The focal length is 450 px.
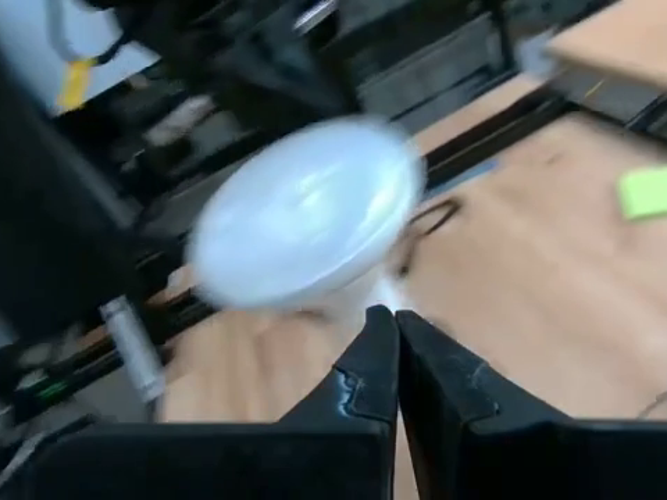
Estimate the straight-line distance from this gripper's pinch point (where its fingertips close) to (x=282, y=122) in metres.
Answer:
0.214

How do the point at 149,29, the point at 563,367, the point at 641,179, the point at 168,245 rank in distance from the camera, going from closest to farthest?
the point at 149,29 → the point at 563,367 → the point at 641,179 → the point at 168,245

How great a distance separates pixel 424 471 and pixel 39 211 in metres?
0.661

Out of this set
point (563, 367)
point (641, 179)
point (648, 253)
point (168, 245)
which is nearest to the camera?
point (563, 367)

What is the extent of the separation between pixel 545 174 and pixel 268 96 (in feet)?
1.499

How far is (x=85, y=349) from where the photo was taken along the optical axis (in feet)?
2.580

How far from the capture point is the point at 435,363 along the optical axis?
75 mm

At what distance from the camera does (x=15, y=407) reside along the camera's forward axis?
0.729 m

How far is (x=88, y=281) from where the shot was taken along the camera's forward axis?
2.131ft

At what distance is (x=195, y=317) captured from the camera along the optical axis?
71.6 centimetres

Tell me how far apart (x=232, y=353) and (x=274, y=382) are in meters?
0.104

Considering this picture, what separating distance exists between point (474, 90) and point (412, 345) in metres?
2.826

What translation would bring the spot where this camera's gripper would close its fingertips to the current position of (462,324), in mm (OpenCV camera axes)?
(124, 62, 375)

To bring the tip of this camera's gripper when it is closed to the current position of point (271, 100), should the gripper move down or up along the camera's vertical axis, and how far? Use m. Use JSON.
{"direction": "up", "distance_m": 0.112}

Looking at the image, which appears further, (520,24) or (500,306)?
(520,24)

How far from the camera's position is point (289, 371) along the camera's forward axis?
55.0 centimetres

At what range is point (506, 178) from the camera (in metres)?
0.627

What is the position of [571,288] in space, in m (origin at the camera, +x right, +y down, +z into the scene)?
(0.247, 0.040, 0.453)

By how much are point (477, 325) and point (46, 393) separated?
687 millimetres

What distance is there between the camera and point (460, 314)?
1.620ft

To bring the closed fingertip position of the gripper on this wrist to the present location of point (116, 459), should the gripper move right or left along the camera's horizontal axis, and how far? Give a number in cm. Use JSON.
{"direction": "left", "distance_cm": 3.3}

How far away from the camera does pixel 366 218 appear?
0.261 meters

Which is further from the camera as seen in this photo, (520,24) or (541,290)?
(520,24)

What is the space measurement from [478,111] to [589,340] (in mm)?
516

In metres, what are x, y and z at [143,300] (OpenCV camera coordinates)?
(-0.283, 0.076, 0.685)

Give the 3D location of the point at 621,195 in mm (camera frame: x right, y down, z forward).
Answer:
(335, -64, 504)

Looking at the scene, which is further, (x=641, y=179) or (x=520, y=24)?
(x=520, y=24)
